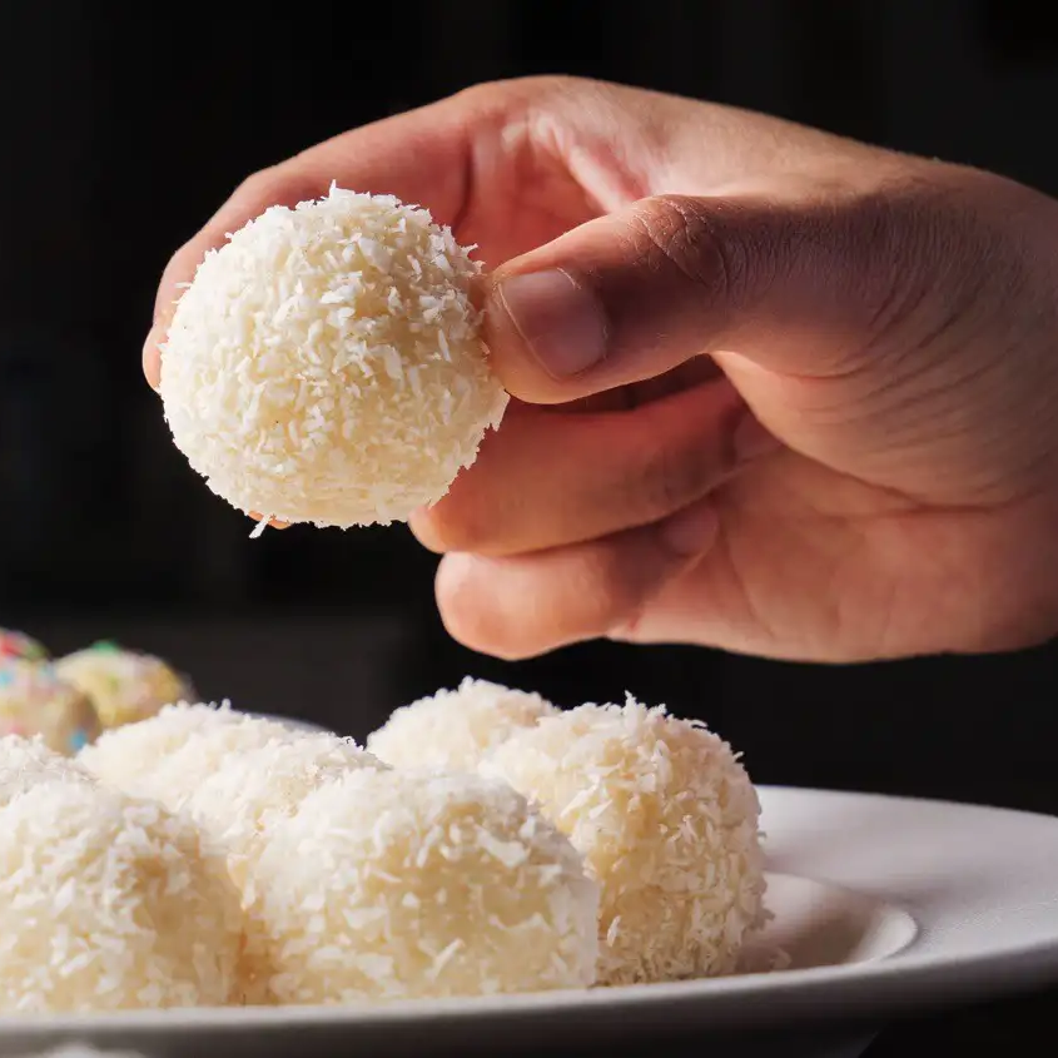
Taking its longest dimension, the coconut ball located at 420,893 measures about 4 cm.
